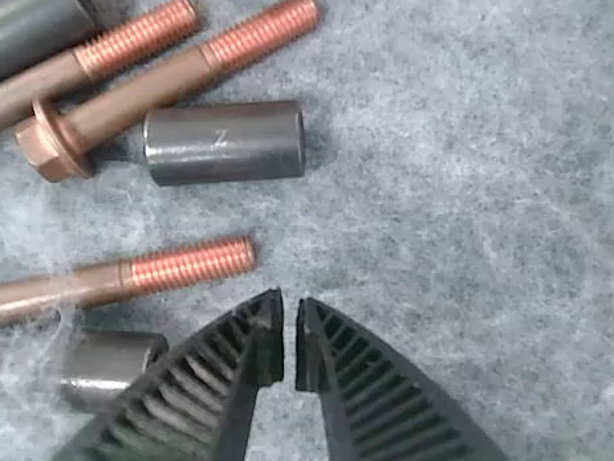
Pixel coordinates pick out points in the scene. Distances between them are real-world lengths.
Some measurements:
The Euclidean distance from the point at 129,240 to the point at 528,319 measures 9.6 centimetres.
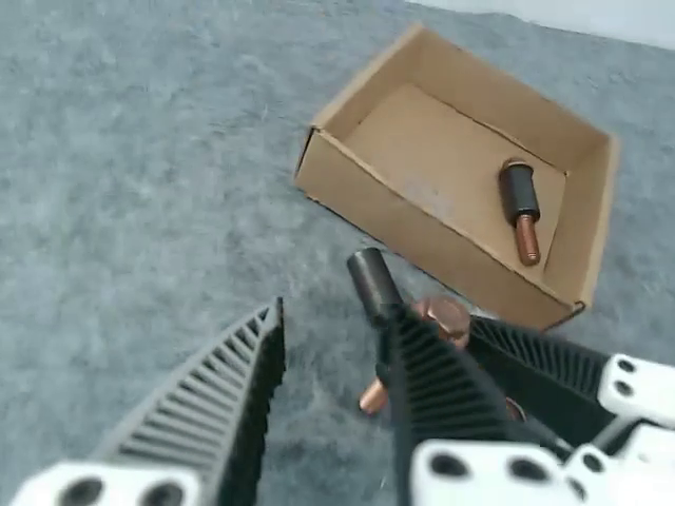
The Euclidean distance from the point at 220,37 to the point at 164,414 measures 31.0 centimetres.
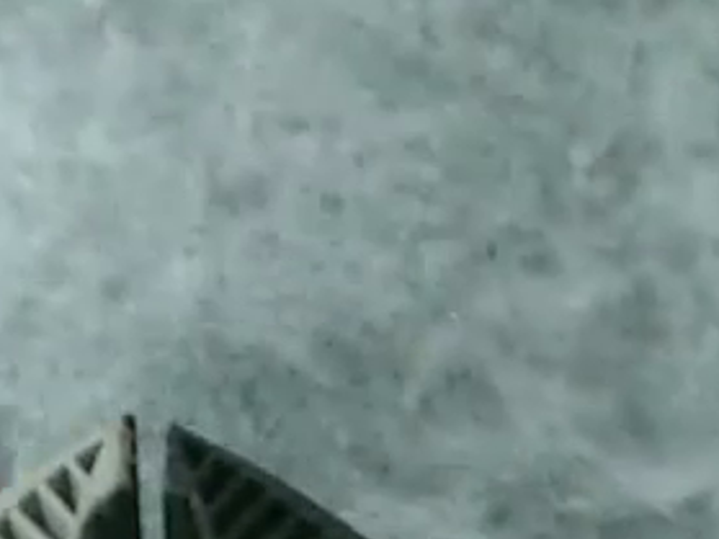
The Euclidean distance from the point at 313,395 to the point at 1,297 measures 4.3 centimetres.
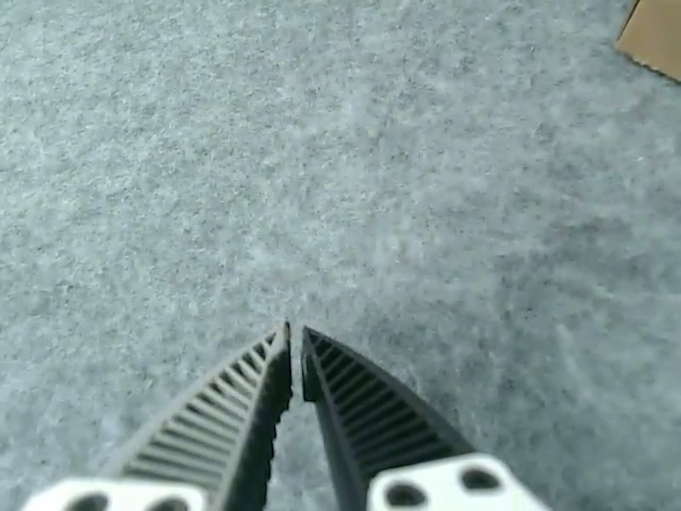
The Euclidean distance from the point at 294,194 to the point at 82,94 measures 12.8 centimetres.
